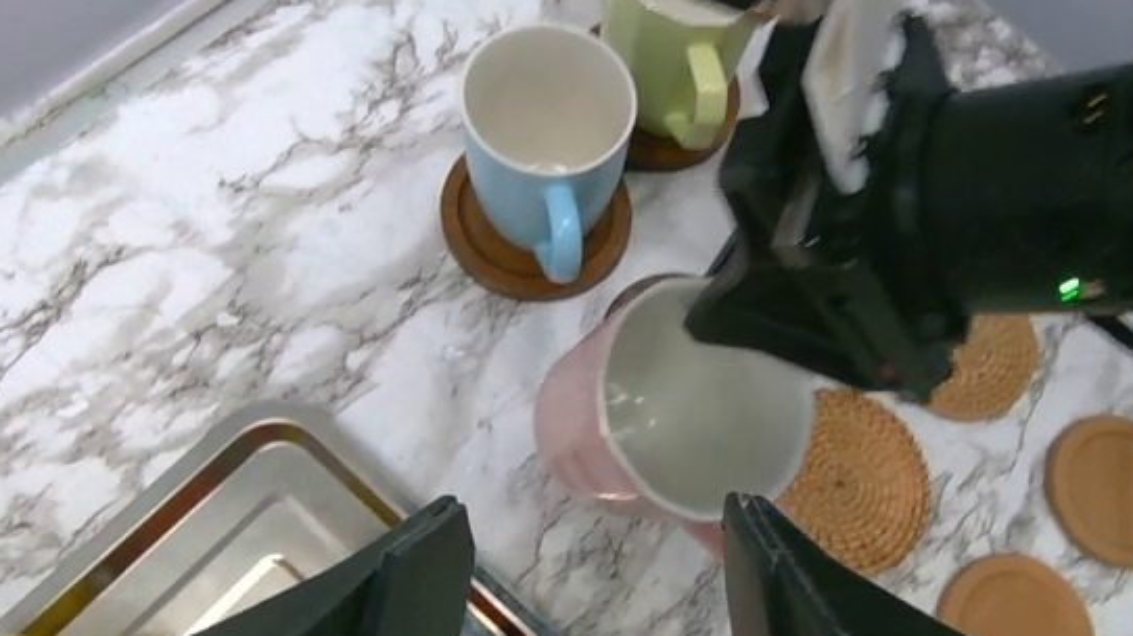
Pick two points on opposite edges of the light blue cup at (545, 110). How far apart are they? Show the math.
True size ≈ 10.8 cm
Opposite edges: (514, 242), (565, 29)
Size in pixels = √((565 − 514)² + (242 − 29)²) = 219 px
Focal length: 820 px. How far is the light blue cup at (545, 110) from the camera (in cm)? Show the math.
Distance from the camera = focal length × true size ÷ size in pixels = 820 × 10.8 ÷ 219 = 40.4 cm
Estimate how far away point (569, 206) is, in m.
0.37
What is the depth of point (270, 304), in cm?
44.7
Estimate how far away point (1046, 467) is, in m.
0.48
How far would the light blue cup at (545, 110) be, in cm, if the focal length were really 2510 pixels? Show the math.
Distance from the camera = focal length × true size ÷ size in pixels = 2510 × 10.8 ÷ 219 = 123.8 cm
